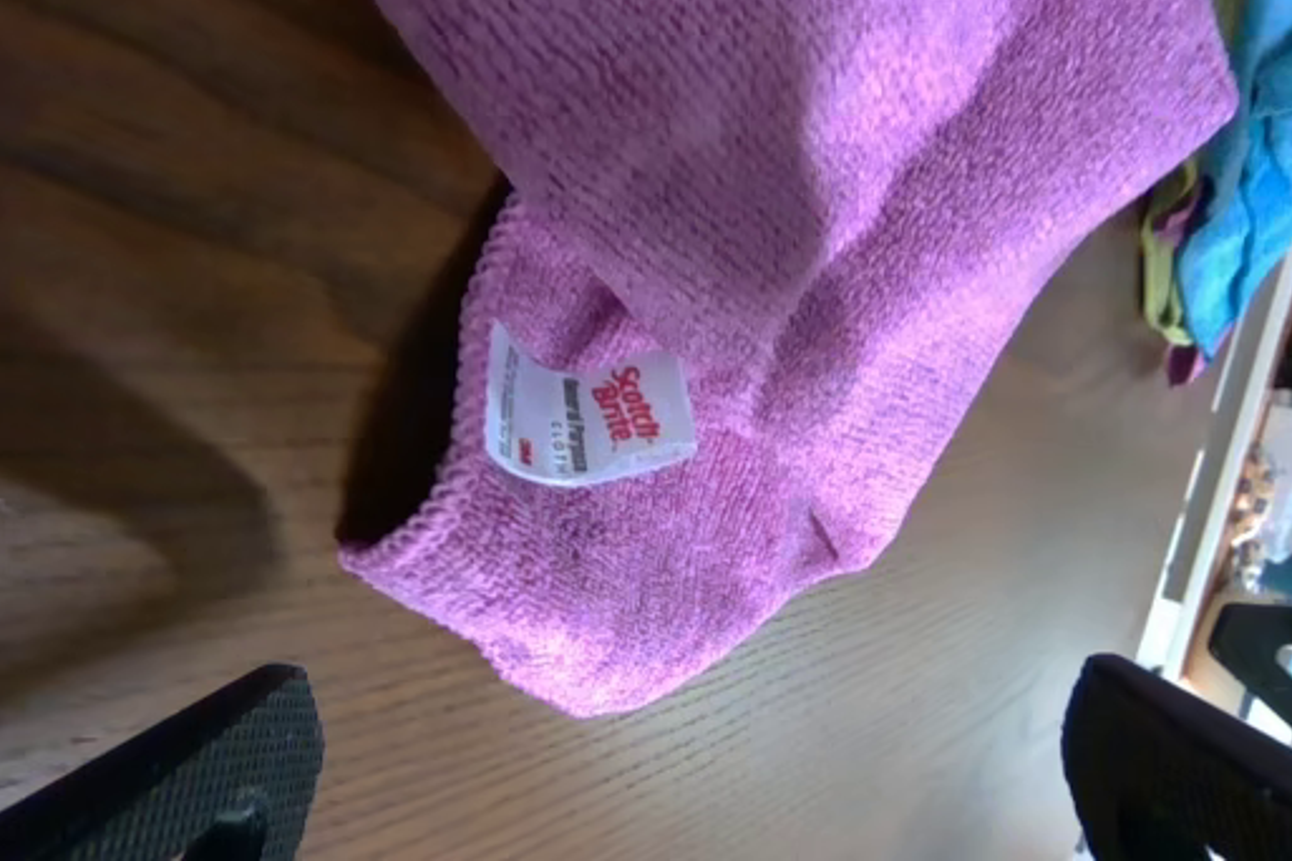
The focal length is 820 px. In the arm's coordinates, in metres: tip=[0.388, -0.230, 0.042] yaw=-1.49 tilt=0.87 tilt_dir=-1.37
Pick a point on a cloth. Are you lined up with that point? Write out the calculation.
Cloth: pixel (817, 144)
Spot straight below the gripper: (493, 594)
Error right in the image ≈ 0.046 m
Error up in the image ≈ 0.059 m
Image right, in the arm's axes = (cos(yaw), sin(yaw)) = (cos(-1.49), sin(-1.49)) = (0.081, -0.997)
Image up, in the arm's axes = (-sin(yaw), cos(yaw)) = (0.997, 0.081)
Move = error right · image right + error up · image up = 0.046 · (0.081, -0.997) + 0.059 · (0.997, 0.081) = (0.063, -0.041) m
Goal = tip + move = (0.388, -0.230) + (0.063, -0.041) = (0.451, -0.271) m
Length of the move = √(0.063² + (-0.041)²) = 0.075 m
Lined up (within 0.02 m)? 0.075 ≥ 0.02, so no
